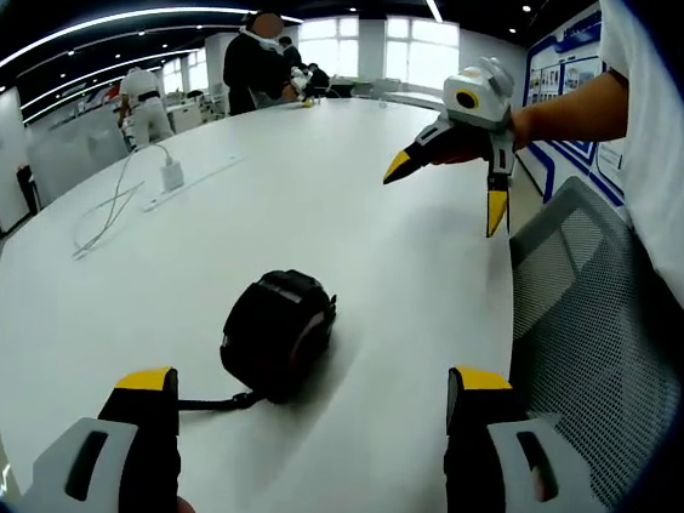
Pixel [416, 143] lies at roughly 28.9cm from the camera.
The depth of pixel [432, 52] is 376.8cm.
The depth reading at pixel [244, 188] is 43.1cm.
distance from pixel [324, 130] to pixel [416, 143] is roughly 58.6cm
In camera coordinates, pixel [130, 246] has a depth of 29.3cm.
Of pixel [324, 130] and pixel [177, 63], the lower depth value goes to pixel [324, 130].
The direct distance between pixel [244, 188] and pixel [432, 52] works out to 562.5cm.
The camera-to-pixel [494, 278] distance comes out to 28.5cm.
